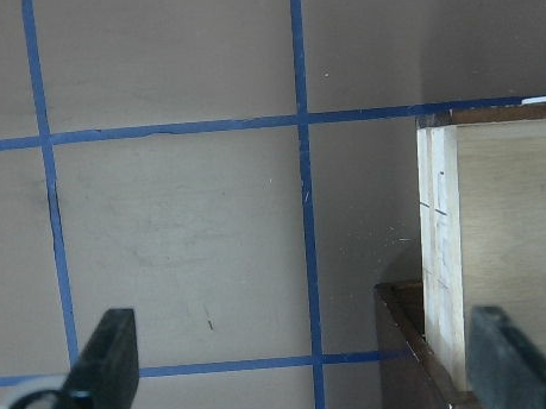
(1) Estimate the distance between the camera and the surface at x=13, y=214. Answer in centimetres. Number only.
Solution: 52.1
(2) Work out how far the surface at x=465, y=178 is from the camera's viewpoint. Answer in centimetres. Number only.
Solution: 39.6
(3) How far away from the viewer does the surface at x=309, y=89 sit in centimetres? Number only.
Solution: 50.4
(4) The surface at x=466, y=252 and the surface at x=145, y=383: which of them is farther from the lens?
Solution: surface at x=145, y=383
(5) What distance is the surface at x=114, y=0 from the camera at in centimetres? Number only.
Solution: 48.5
